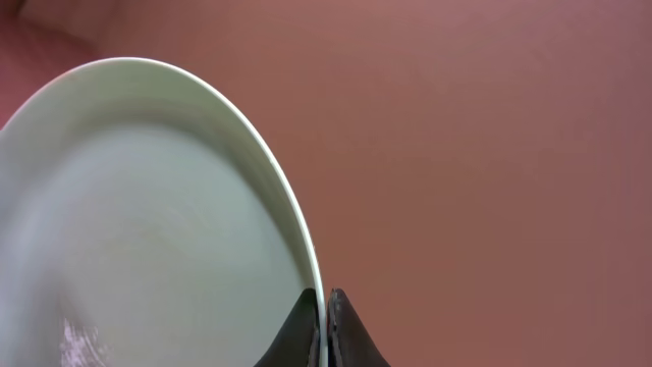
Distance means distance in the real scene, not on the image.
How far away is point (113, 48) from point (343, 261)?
570mm

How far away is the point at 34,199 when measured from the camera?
0.135 m

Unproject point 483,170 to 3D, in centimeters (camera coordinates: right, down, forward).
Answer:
(18.1, -1.3, 37.1)

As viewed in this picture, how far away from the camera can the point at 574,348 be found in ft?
1.127

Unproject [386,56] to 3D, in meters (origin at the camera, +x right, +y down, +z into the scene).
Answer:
(0.079, -0.156, 0.410)

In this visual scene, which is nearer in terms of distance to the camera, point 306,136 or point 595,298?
point 595,298

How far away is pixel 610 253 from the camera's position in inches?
12.85

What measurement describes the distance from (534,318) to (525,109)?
227mm

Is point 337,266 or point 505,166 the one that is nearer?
point 505,166

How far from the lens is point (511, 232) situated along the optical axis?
1.190ft

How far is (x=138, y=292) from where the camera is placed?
0.133 m

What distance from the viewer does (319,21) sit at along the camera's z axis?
1.456ft

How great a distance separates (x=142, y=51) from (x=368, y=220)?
19.45 inches

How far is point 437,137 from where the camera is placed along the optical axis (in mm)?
390

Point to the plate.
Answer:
[152, 234]

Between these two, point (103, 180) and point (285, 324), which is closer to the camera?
point (285, 324)

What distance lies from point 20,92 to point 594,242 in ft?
2.349

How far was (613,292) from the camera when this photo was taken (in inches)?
12.90
